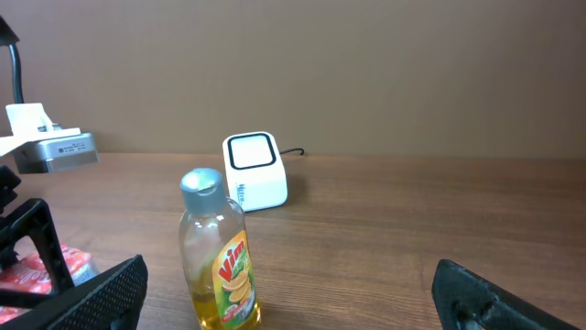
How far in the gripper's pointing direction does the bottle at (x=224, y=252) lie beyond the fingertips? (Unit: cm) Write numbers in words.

Eleven centimetres

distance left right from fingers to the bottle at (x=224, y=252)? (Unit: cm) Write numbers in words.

Five centimetres left

